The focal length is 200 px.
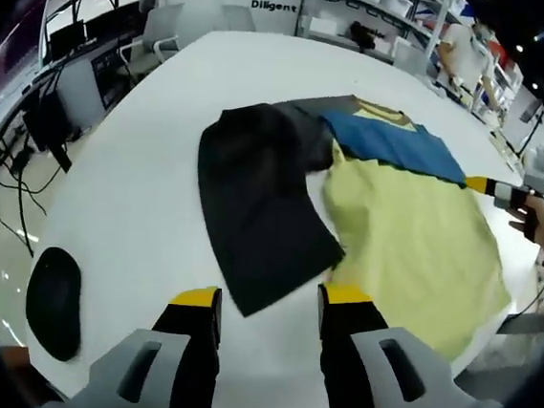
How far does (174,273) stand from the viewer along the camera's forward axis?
0.613 ft

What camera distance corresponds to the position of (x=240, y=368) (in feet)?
0.422

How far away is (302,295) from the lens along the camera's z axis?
179 millimetres

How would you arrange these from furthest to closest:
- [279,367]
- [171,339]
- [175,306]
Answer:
[279,367]
[175,306]
[171,339]

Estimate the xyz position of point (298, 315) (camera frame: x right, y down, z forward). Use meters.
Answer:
(0.025, 0.103, 0.165)

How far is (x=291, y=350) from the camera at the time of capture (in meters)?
0.142

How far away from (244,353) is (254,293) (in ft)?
0.191

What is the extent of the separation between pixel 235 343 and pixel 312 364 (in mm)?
69

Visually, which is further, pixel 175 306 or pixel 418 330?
pixel 418 330

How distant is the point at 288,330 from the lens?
15.6 centimetres

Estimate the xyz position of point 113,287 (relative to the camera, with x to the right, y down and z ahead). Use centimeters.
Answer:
(-18.0, 9.6, 16.2)

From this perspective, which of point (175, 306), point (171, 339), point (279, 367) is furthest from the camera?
point (279, 367)

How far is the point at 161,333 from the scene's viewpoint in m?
0.056

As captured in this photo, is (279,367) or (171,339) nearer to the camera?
(171,339)

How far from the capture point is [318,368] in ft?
0.422

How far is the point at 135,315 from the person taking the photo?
0.147 metres

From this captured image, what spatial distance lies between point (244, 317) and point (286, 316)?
1.50 inches

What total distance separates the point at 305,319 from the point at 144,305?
0.524ft

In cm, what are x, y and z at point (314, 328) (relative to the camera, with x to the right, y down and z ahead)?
(3.8, 11.3, 15.6)

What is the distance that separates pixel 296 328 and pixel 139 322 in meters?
0.155

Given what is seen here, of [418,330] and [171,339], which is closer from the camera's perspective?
[171,339]

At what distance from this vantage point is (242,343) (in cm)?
14.5

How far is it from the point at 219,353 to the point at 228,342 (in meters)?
0.013
